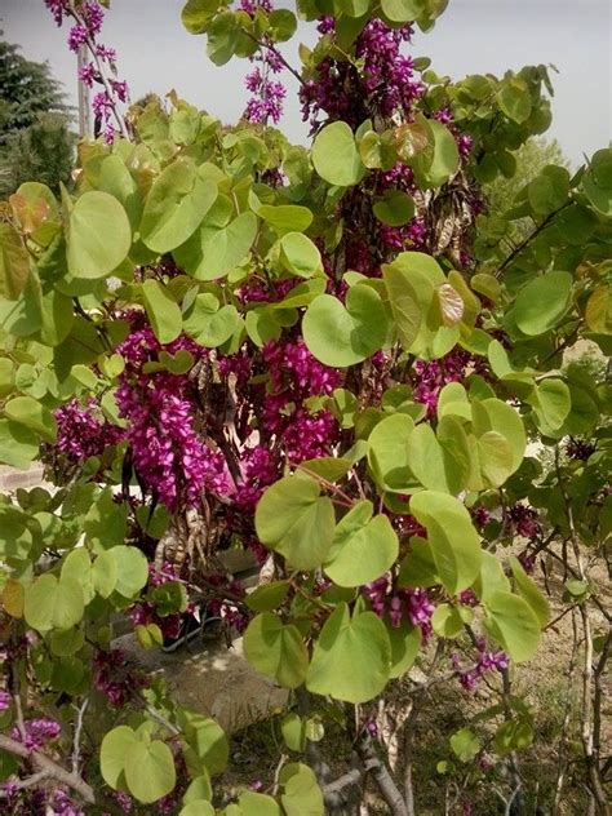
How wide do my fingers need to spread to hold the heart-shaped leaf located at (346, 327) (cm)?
7.1cm or so.
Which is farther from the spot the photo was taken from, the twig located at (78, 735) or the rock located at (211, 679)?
The more distant is the rock.
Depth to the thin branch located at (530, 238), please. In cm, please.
123.6cm.
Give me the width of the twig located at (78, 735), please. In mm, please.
Probably around 6mm.
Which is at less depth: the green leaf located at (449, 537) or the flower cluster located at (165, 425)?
The green leaf is closest.
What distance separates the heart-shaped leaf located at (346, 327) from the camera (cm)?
Estimated at 92.7cm.
